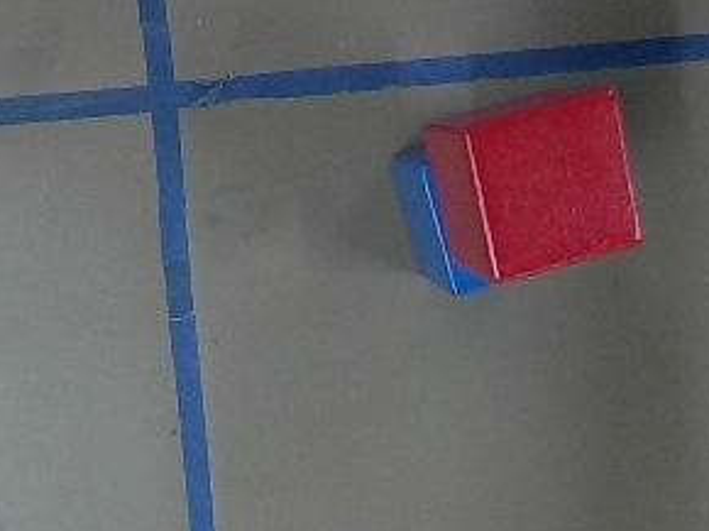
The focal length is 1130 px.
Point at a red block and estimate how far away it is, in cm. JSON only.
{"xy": [534, 179], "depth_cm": 35.1}
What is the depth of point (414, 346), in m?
0.453
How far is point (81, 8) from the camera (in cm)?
41.7
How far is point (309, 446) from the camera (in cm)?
45.9
